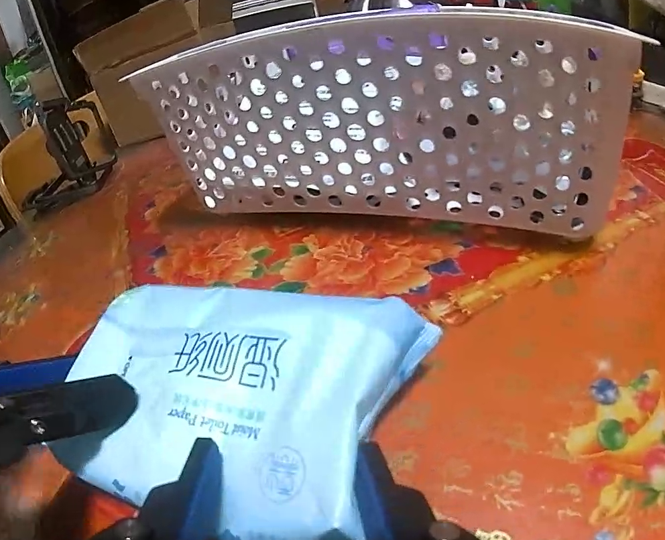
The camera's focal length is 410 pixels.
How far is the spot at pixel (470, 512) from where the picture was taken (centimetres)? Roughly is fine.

Roughly 11 centimetres.

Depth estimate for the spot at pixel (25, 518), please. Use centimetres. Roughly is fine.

Estimated at 12 centimetres.

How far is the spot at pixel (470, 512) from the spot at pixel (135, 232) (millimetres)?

320 millimetres or so.

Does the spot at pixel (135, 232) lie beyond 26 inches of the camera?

No.

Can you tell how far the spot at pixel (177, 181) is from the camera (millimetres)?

The spot at pixel (177, 181) sits about 393 millimetres away.

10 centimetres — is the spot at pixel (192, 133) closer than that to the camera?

No.

